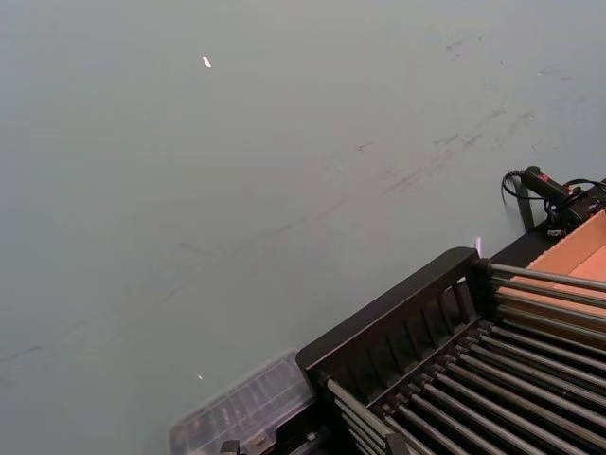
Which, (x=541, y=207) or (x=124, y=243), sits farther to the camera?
(x=541, y=207)

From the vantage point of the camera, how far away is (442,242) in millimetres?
517

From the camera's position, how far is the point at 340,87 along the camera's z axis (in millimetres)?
416

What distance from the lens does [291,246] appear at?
1.415 ft

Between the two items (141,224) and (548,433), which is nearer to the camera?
(548,433)

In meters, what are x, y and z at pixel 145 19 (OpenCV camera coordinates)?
(-0.145, -0.188, 0.335)

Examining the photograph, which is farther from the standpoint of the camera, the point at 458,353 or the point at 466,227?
the point at 466,227

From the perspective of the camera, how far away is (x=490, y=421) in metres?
0.30

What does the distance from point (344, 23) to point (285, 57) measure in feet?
0.25

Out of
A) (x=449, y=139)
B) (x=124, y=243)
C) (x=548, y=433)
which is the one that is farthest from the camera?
(x=449, y=139)

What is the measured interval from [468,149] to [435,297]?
22.6cm

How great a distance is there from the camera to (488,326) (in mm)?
409

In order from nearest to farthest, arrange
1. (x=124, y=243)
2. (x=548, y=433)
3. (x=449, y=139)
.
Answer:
(x=548, y=433) < (x=124, y=243) < (x=449, y=139)

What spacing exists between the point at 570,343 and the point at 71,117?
1.614 ft

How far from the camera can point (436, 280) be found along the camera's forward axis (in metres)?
0.39

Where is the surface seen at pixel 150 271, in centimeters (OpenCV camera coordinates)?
(-16.0, 4.5, 38.4)

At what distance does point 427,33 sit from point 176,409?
528 mm

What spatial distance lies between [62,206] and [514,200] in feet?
1.90

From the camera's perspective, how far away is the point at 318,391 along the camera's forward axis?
36.7cm

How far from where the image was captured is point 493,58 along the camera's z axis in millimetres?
495

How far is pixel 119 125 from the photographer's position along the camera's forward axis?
349 millimetres

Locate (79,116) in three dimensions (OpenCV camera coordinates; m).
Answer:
(-0.206, -0.101, 0.337)

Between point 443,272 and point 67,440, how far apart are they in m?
0.43
